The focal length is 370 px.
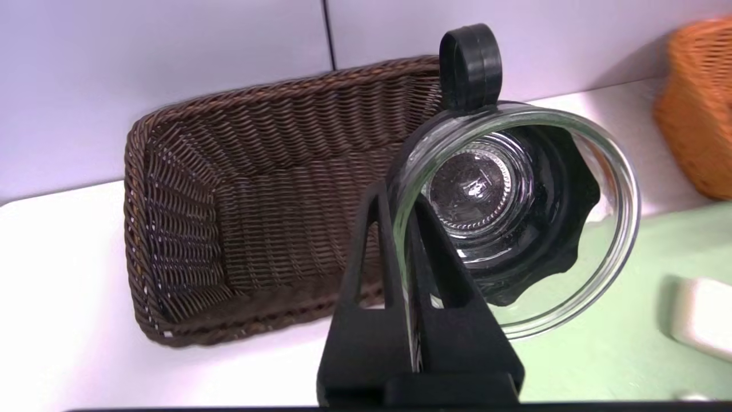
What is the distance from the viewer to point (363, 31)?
29.0cm

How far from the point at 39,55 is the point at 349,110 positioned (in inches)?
9.13

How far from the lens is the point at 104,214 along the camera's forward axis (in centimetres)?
40.0

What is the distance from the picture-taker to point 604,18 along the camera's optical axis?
32.7 cm

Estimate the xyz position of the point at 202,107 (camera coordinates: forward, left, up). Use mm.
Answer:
(313, 139, 86)

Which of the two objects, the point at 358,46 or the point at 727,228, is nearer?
the point at 358,46

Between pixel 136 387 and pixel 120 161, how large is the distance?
224 mm

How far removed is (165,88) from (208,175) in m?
0.096

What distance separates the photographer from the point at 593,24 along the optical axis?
13.02 inches

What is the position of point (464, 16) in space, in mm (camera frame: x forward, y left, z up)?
(295, -79, 154)

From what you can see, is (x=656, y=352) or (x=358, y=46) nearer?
(x=358, y=46)

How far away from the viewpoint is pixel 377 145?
15.68 inches

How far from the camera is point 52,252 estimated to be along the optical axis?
0.387m

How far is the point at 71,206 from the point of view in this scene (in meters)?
0.405

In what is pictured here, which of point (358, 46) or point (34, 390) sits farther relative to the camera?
point (34, 390)

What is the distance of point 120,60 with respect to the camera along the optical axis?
0.271 metres

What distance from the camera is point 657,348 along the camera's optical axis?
0.332 meters

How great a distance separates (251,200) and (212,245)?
0.196ft

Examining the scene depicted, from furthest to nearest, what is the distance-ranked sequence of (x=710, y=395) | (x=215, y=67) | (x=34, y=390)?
(x=34, y=390) → (x=710, y=395) → (x=215, y=67)

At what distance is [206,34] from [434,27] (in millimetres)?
177

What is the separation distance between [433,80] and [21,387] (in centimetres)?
47.2

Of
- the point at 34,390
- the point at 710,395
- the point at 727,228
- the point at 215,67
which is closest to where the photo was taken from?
the point at 215,67

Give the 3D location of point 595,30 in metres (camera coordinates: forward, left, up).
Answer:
(0.339, -0.213, 0.165)
